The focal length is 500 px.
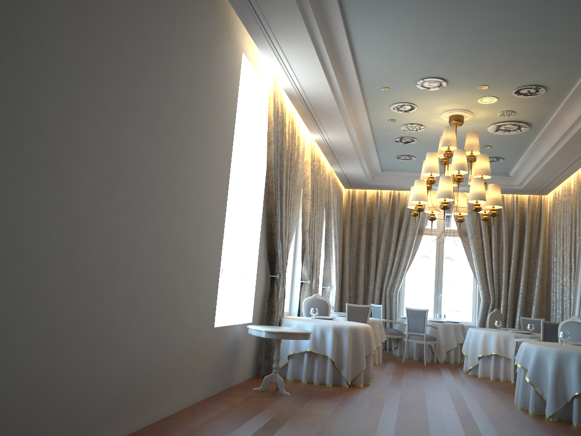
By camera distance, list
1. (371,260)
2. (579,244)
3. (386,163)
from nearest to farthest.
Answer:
(579,244) < (386,163) < (371,260)

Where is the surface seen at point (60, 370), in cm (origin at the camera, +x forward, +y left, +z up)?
(321, 146, -98)

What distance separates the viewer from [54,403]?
3.17 meters

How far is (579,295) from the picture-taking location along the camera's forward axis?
29.0 feet

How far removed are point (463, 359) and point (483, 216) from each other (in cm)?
416

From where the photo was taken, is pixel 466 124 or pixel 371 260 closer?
pixel 466 124

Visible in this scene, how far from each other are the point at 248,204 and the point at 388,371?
398 centimetres

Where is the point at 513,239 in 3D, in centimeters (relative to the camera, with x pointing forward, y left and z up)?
(1229, -544, -53)

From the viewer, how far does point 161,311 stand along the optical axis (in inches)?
176

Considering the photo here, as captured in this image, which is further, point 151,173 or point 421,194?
point 421,194

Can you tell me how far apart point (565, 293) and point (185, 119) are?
373 inches

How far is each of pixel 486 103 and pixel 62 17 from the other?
6.39 metres

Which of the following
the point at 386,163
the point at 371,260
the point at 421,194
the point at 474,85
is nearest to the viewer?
the point at 474,85

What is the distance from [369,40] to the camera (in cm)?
610

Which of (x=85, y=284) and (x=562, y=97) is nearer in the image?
(x=85, y=284)

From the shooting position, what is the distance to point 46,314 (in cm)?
306

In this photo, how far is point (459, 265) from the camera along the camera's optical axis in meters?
19.0

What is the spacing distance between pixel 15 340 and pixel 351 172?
9481 millimetres

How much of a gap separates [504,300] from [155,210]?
10.1 meters

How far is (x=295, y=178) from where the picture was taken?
8.37 metres

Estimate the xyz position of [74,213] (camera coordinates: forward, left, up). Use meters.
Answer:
(3.27, 1.40, 0.03)

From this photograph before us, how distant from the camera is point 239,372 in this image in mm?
6560

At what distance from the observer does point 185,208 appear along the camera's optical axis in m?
4.82
